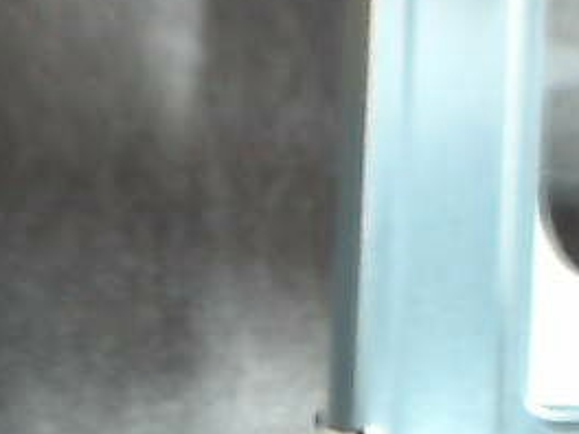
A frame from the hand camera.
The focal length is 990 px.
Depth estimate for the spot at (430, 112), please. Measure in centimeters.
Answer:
roughly 12.3 cm
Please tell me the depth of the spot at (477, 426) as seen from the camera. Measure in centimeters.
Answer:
roughly 12.3 cm
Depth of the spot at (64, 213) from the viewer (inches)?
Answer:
roughly 5.8 in
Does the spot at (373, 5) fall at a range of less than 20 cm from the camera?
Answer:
yes
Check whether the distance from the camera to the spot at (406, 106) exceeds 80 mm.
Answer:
yes
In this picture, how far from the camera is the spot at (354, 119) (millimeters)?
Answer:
roughly 122 mm
